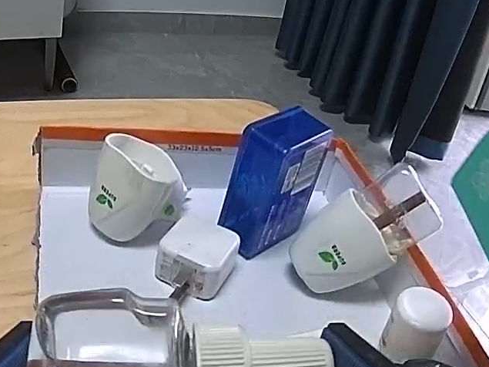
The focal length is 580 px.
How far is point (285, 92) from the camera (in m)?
1.562
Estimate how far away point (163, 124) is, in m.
0.518
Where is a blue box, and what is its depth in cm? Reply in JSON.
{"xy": [273, 180], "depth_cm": 34.0}
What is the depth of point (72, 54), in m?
1.537
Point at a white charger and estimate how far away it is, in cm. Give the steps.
Position in the image: (196, 257)
Endpoints: (161, 240), (230, 273)
Size in the image = √((230 - 161)² + (273 - 240)²) = 76 px
Physical size ≈ 4.5 cm
Distance = focal length × physical size / size in the image = 580 × 4.5 / 76 = 34.3 cm
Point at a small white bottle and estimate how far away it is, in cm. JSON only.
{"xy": [414, 320], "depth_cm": 27.3}
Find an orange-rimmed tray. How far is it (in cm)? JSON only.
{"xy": [259, 308], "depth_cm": 34.6}
